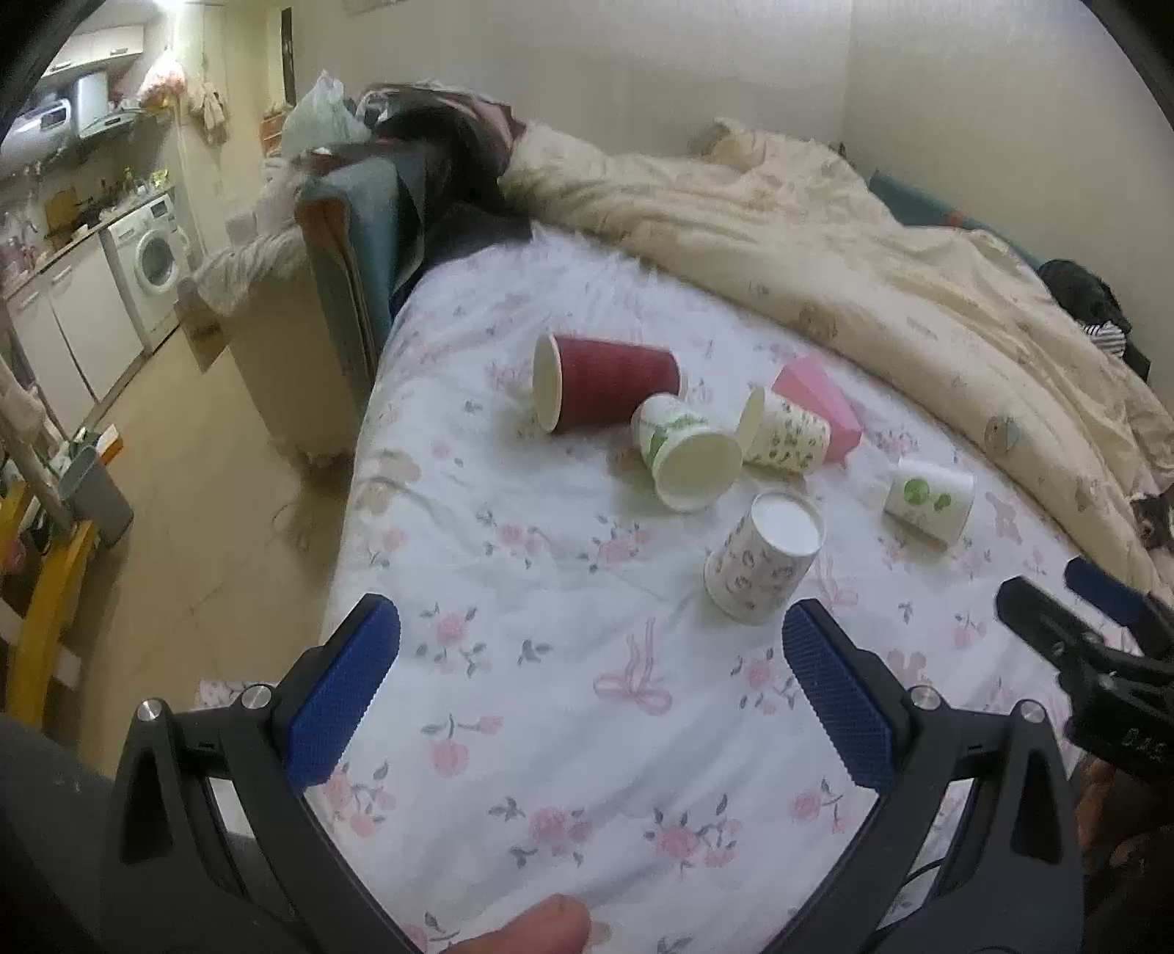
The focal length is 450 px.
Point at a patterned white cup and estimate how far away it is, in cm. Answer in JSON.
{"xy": [768, 555], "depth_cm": 24.8}
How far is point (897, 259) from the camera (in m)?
0.675
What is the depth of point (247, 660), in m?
0.649
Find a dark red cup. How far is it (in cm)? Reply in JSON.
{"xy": [588, 382], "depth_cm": 36.1}
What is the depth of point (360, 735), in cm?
19.4
